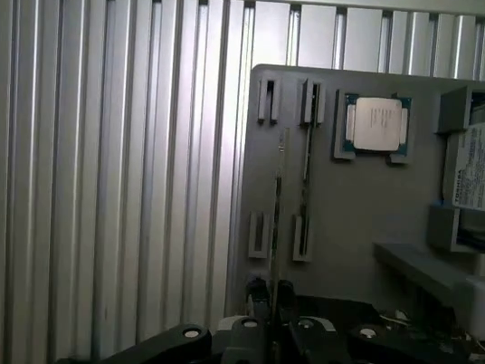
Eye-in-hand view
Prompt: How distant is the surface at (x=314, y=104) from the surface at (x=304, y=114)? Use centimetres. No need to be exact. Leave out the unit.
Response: 1

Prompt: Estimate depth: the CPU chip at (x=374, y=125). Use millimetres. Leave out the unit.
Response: 287

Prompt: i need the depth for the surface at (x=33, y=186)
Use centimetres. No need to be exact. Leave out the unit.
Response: 31

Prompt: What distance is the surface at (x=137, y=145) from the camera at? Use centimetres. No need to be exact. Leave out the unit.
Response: 31

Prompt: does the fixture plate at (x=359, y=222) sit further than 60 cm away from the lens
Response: No.

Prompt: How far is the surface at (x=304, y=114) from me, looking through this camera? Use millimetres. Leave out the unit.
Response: 282

